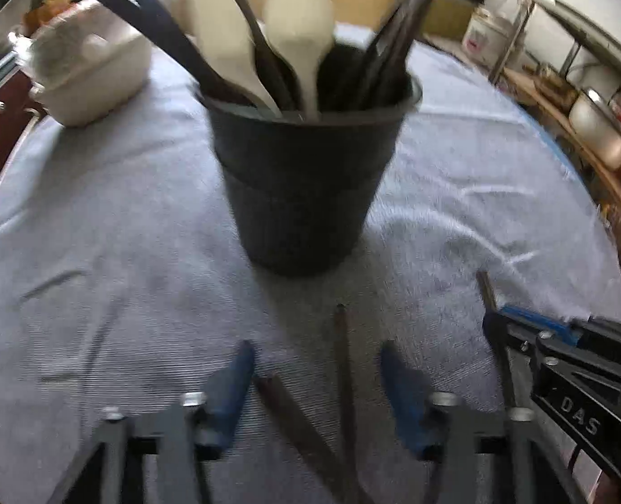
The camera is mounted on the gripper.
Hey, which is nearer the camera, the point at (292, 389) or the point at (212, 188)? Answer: the point at (292, 389)
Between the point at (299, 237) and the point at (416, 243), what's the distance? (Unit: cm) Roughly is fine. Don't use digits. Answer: nine centimetres
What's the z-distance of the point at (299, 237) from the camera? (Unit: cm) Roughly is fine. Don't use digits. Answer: twelve centimetres
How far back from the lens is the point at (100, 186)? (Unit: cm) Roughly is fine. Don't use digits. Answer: eighteen centimetres
